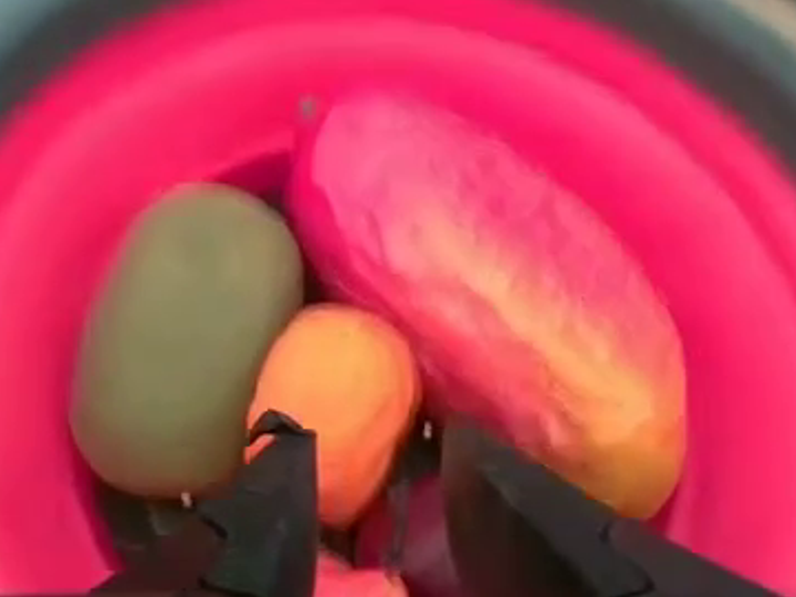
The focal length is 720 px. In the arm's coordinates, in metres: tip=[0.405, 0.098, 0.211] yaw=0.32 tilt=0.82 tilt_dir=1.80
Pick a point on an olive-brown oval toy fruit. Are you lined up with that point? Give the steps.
Olive-brown oval toy fruit: pixel (197, 304)
Going straight down, the gripper lands at: (345, 495)
Gap right in the image ≈ -0.031 m
Gap up in the image ≈ 0.037 m
Image right, in the arm's axes = (cos(yaw), sin(yaw)) = (cos(0.32), sin(0.32)) = (0.949, 0.315)
Image up, in the arm's axes = (-sin(yaw), cos(yaw)) = (-0.315, 0.949)
Move = gap right × image right + gap up × image up = -0.031 × (0.949, 0.315) + 0.037 × (-0.315, 0.949) = (-0.041, 0.025) m
Goal = tip + move = (0.405, 0.098) + (-0.041, 0.025) = (0.364, 0.123) m
Distance to move = √((-0.041)² + 0.025²) = 0.048 m
Lined up (within 0.02 m)? 0.048 ≥ 0.02, so no
